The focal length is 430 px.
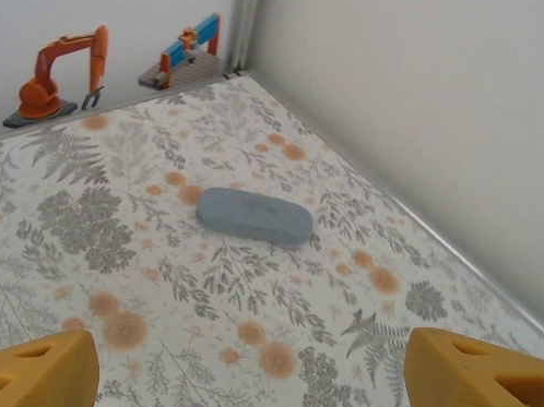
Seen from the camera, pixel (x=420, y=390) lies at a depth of 9.0 centimeters.
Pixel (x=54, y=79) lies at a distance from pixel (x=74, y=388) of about 73.3 centimeters.
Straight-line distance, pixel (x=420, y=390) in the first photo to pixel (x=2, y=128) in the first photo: 78.7 centimeters.
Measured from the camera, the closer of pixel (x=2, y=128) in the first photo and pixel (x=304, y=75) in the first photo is pixel (x=2, y=128) in the first photo.
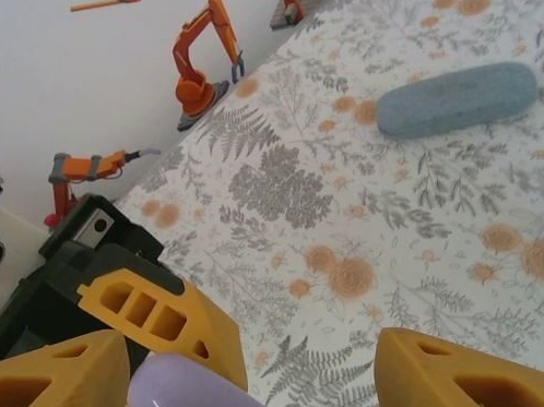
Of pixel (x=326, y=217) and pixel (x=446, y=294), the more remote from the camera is pixel (x=326, y=217).
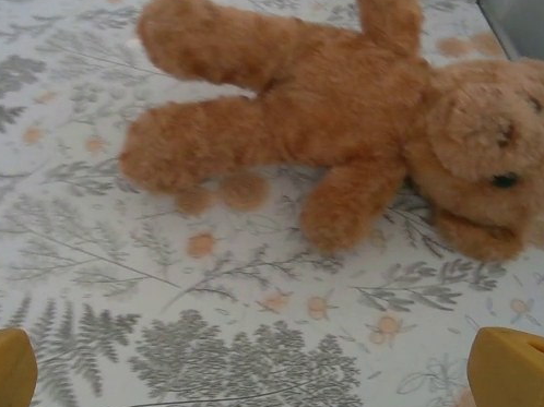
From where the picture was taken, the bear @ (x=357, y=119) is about 29.0 centimeters away.
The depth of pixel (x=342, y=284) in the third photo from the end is 57.7 centimeters.
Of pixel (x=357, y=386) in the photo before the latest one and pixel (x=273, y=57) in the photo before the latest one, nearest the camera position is pixel (x=357, y=386) in the photo before the latest one.
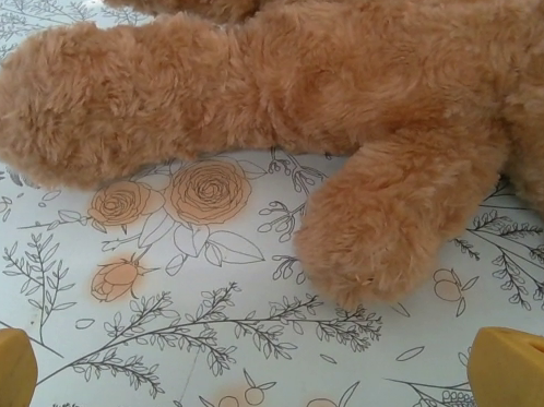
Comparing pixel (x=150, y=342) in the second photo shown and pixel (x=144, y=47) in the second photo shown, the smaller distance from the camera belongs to pixel (x=150, y=342) in the second photo shown.
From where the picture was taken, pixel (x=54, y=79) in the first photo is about 69.2 centimeters away.
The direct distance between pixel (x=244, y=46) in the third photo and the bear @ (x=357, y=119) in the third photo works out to 9.3 centimeters.
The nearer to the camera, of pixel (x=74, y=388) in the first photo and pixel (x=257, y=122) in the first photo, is pixel (x=74, y=388) in the first photo.
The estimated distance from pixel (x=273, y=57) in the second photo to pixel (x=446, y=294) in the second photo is 46.0 centimeters.
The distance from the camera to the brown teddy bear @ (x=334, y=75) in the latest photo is 16.1 centimeters.
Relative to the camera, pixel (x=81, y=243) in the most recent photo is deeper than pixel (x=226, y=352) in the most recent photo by 2.8 centimeters.
